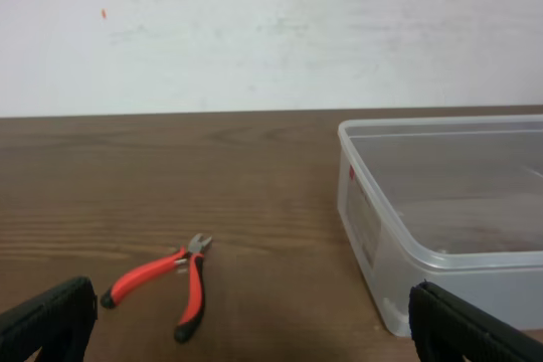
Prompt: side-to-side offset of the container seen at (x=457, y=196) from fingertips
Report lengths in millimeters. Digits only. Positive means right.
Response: 234

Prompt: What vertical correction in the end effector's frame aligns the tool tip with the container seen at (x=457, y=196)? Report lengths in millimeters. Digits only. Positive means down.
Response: 109

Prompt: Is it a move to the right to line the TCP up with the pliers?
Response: no

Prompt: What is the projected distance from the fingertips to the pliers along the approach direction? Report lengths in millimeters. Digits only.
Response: 149

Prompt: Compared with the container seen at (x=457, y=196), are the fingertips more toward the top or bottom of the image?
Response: bottom

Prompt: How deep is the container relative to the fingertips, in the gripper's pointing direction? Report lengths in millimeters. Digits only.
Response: 259

